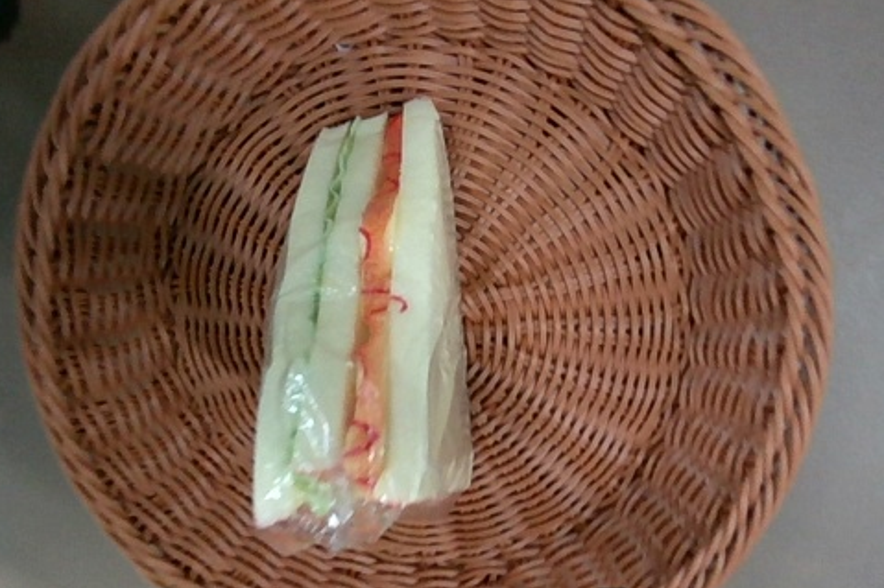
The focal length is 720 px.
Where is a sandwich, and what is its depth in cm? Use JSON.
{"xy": [364, 351], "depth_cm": 20.2}
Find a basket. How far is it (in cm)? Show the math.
Pixel: (694, 294)
Endpoints: (21, 311), (831, 311)
Size in pixels = 831 − 21 = 810 px
Real size ≈ 28.9 cm
Depth = focal length × real size ÷ size in pixels = 720 × 28.9 ÷ 810 = 25.7 cm
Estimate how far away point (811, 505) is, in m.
0.308
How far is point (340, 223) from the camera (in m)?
0.228
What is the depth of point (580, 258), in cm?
27.4
